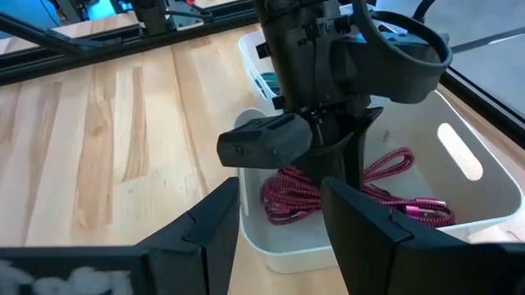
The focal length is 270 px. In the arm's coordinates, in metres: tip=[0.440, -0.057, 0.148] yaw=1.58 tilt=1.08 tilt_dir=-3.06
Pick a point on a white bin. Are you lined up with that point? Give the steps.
White bin: pixel (459, 175)
Going straight down, the gripper lands at: (294, 258)
Gap right in the image ≈ 0.154 m
Gap up in the image ≈ 0.081 m
Image right, in the arm's axes = (cos(yaw), sin(yaw)) = (cos(1.58), sin(1.58)) = (-0.009, 1.000)
Image up, in the arm's axes = (-sin(yaw), cos(yaw)) = (-1.000, -0.009)
Move = gap right × image right + gap up × image up = 0.154 × (-0.009, 1.000) + 0.081 × (-1.000, -0.009) = (-0.082, 0.153) m
Target = tip + move = (0.440, -0.057) + (-0.082, 0.153) = (0.358, 0.096) m
Distance to move = √((-0.082)² + 0.153²) = 0.174 m
Lined up (within 0.02 m)? 0.174 ≥ 0.02, so no
